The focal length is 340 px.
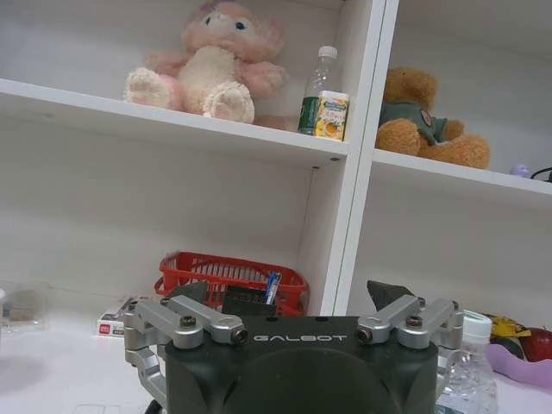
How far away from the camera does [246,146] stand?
545 millimetres

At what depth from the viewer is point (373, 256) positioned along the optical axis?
2.452 feet

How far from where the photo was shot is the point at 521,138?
769 mm

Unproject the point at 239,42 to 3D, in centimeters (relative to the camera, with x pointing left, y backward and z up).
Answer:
(5.8, -58.9, 29.3)

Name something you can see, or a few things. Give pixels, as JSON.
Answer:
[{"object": "red basket", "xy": [233, 278]}]

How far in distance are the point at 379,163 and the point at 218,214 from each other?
350 millimetres

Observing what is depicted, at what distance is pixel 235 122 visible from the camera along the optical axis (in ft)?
1.535

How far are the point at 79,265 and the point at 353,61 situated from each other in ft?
2.118

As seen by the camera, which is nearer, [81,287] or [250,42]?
[250,42]

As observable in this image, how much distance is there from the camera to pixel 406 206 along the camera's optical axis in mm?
748

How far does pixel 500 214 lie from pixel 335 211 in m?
0.507

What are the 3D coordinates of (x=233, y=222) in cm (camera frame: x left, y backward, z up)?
(8.2, -71.1, -2.5)

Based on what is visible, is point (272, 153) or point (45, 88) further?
point (272, 153)

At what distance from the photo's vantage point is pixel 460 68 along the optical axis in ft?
2.450

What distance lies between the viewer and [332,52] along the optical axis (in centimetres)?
58.1

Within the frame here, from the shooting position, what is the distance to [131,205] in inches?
27.14

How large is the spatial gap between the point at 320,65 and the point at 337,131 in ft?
0.493

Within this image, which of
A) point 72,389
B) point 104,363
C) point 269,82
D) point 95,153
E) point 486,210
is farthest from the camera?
point 486,210
